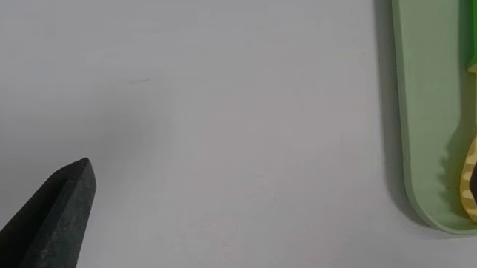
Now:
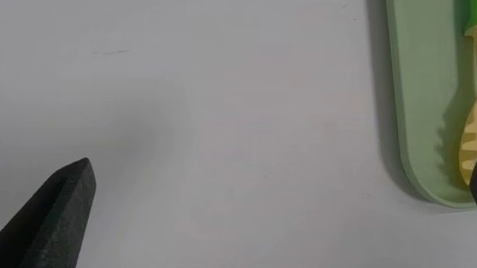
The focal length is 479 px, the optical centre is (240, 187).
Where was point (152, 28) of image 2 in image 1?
[178, 58]
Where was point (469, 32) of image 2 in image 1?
[472, 69]
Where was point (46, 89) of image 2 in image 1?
[79, 111]
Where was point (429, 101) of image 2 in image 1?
[433, 131]
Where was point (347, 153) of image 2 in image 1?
[355, 179]
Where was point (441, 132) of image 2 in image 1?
[443, 161]
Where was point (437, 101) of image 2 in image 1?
[440, 132]
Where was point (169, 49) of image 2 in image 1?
[192, 78]
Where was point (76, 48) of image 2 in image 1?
[108, 75]
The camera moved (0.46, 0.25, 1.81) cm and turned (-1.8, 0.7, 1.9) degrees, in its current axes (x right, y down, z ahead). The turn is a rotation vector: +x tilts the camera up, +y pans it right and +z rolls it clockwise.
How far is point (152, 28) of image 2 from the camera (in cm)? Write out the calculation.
In image 1: (178, 58)
Lens distortion: small
Without the rotation = (178, 58) rotated by (1.8, -0.7, -1.9) degrees = (167, 44)
Parallax in y = 44 - 28 = 16 px
Pixels from centre = 44 - 187 = -143 px
Depth = (focal length * move down - pixels from centre * move ahead) / parallax = (479 * 0.25 - (-143) * 1.81) / 16 = (119.75 - (-258.83)) / 16 = 378.58 / 16 = 23.7 cm
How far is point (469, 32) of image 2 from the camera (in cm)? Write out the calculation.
In image 1: (472, 69)
Lens distortion: small
Without the rotation = (472, 69) rotated by (1.8, -0.7, -1.9) degrees = (462, 46)
Parallax in y = 46 - 32 = 14 px
Pixels from centre = 46 - 187 = -141 px
Depth = (focal length * move down - pixels from centre * move ahead) / parallax = (479 * 0.25 - (-141) * 1.81) / 14 = (119.75 - (-255.21)) / 14 = 374.96 / 14 = 26.8 cm
